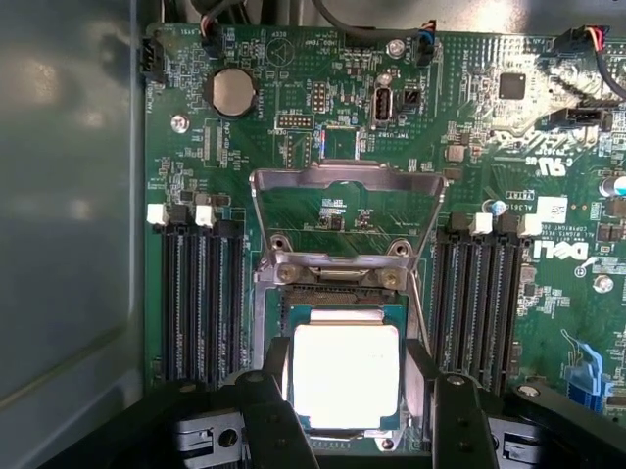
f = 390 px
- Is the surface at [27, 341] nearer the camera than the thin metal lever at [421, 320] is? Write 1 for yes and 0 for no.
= 1
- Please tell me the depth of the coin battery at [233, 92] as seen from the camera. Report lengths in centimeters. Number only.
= 16.6
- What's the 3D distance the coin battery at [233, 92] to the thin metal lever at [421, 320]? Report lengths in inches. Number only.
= 5.1
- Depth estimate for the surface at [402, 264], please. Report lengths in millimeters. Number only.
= 172
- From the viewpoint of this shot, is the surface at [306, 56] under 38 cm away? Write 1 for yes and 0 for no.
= 1
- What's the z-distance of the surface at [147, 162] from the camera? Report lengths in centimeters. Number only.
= 17.5
